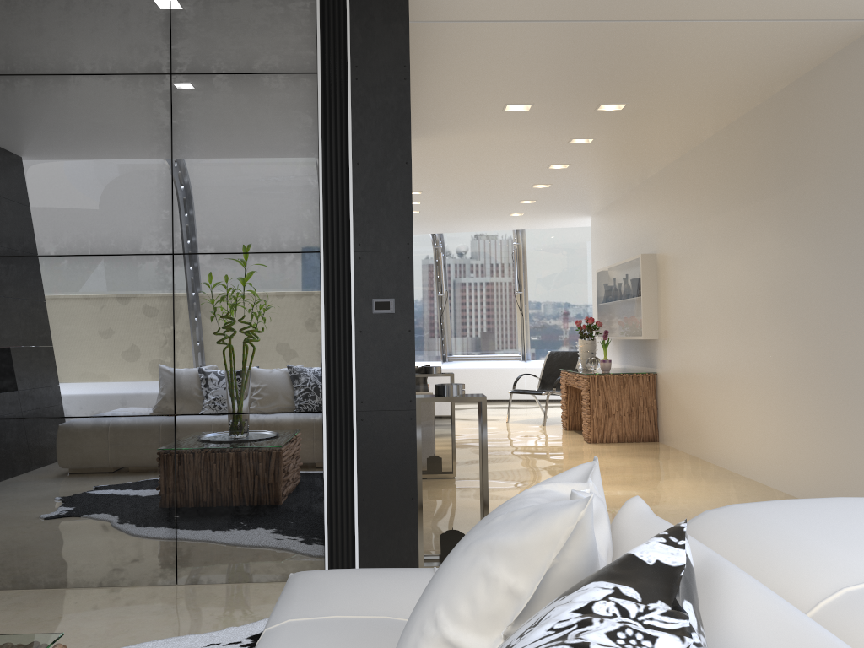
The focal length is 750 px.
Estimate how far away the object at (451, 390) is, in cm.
379.9
